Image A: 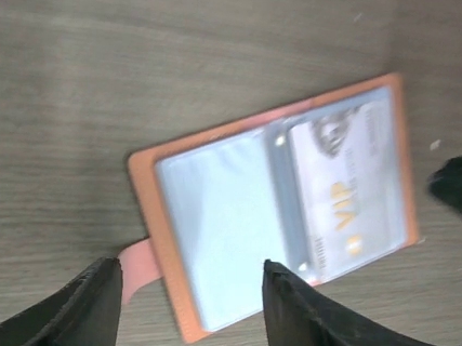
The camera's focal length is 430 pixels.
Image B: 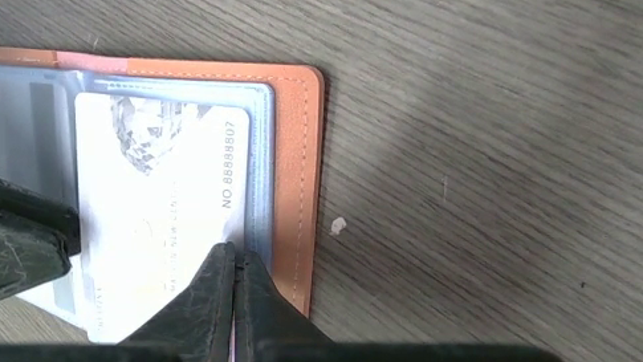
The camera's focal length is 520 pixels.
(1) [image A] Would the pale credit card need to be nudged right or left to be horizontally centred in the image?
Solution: left
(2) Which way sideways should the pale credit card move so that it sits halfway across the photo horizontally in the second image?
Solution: right
